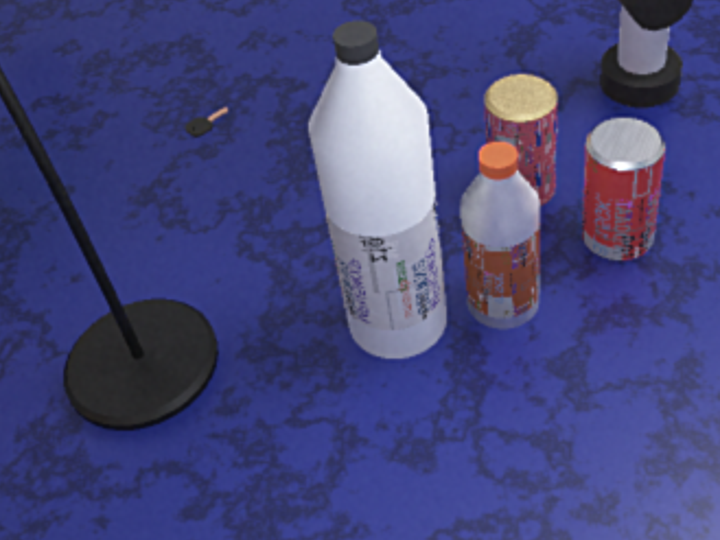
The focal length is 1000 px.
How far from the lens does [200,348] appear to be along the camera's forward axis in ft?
2.90

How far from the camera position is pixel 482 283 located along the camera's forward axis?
2.759 feet

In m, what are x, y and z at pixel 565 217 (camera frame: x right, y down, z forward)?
(0.198, -0.051, 0.955)

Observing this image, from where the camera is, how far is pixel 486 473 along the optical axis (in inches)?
31.08

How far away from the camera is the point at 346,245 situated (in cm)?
77.8

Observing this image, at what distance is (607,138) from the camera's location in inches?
33.21

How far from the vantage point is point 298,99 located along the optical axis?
3.690 ft

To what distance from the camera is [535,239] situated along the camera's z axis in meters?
0.81

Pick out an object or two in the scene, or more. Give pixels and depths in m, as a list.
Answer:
- bottle (502, 241): 0.794 m

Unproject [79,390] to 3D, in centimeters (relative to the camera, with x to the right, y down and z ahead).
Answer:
(-23.8, 10.1, 86.9)

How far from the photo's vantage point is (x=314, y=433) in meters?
0.83
